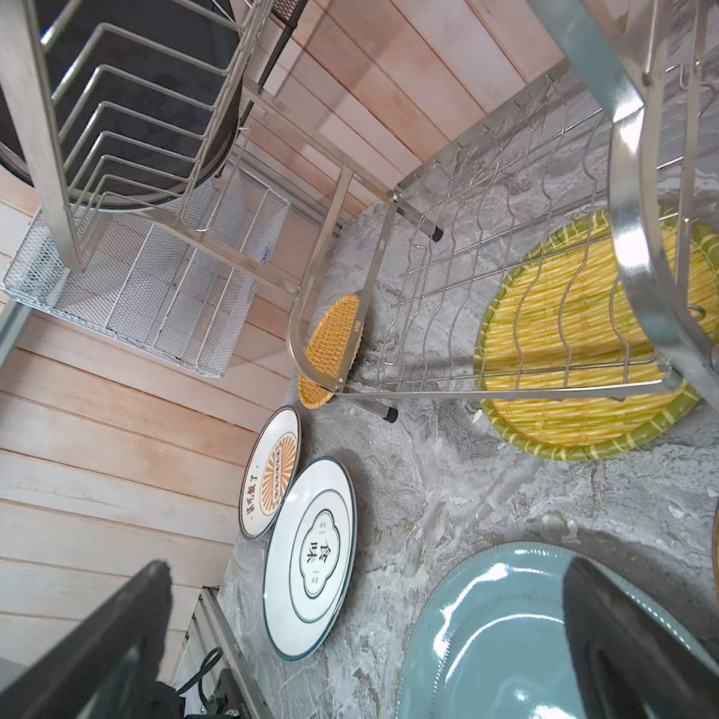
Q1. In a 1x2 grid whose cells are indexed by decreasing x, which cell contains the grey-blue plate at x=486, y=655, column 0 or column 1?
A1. column 0

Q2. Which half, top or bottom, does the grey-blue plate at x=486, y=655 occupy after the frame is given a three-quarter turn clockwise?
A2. top

